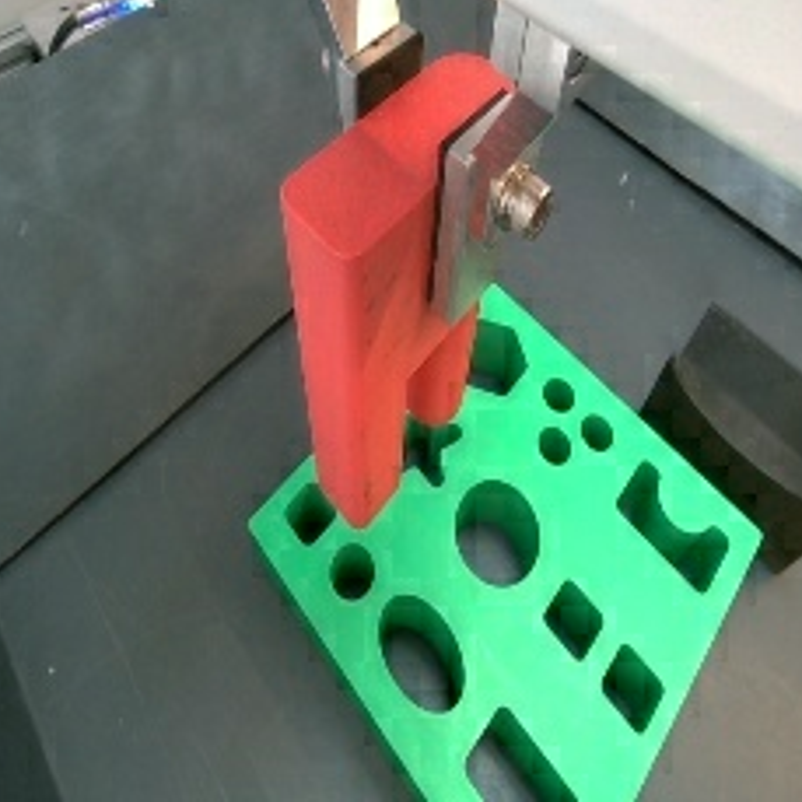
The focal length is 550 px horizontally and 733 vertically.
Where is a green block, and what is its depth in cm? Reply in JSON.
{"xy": [541, 674], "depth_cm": 30.6}
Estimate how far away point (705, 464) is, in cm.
38.4
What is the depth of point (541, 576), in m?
0.33
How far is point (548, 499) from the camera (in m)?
0.35
